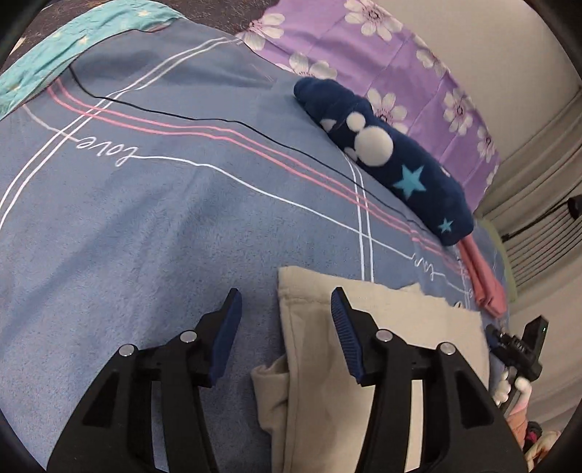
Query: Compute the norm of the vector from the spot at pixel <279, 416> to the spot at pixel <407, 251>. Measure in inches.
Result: Approx. 9 in
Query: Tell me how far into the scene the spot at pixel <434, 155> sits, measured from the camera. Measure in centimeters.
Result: Approx. 82 cm
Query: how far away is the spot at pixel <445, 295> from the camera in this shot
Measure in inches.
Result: Approx. 10 in
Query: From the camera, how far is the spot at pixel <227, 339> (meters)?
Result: Approx. 0.08 m
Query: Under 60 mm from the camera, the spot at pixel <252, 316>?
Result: No
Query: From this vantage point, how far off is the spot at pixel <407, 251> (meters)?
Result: Approx. 0.24 m
